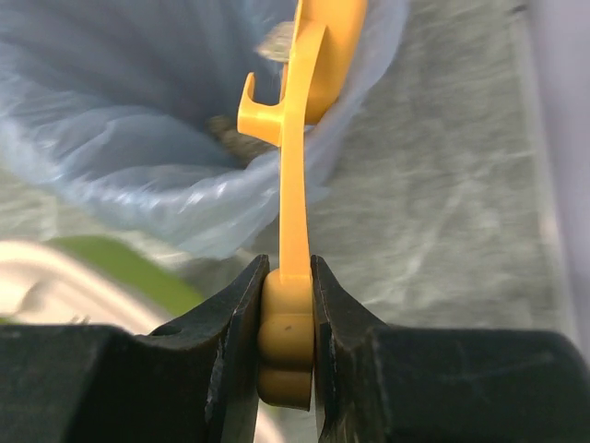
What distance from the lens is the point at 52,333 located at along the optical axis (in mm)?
34

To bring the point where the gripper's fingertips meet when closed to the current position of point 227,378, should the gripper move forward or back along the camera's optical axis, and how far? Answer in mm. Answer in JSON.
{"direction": "back", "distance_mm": 75}

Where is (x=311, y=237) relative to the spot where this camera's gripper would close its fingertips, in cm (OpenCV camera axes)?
(1.6, 0.4, 30.2)

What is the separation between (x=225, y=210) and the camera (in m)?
0.202

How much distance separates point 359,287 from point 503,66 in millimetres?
333

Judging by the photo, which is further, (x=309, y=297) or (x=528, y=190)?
(x=528, y=190)

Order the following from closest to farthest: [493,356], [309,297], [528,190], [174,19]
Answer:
[493,356]
[309,297]
[174,19]
[528,190]

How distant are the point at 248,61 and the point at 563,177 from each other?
15.50 inches

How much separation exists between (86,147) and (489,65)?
1.539ft

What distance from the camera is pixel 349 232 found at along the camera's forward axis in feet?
1.470

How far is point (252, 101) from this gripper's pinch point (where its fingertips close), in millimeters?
73

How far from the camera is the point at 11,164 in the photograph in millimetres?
201

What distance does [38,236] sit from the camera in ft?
1.594

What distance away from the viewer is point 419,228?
44.1 centimetres

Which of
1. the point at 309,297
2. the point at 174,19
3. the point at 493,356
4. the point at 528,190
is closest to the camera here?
the point at 493,356

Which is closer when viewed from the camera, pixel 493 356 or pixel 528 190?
pixel 493 356

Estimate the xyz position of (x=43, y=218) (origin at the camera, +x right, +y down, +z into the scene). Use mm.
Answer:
(-352, -2, 487)

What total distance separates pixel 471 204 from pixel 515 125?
0.375 feet

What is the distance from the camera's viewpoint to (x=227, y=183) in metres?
0.192

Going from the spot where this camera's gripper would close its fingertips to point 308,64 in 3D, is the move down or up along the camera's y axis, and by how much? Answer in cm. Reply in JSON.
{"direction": "up", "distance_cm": 8.3}

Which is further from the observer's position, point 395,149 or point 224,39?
point 395,149

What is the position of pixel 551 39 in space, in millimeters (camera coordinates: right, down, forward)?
(312, -226, 448)

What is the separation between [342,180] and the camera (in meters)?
0.457

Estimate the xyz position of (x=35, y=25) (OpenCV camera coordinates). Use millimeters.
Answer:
(-174, -126, 233)

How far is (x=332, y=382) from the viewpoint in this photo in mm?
65

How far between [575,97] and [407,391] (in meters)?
0.522

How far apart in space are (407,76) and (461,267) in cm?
25.0
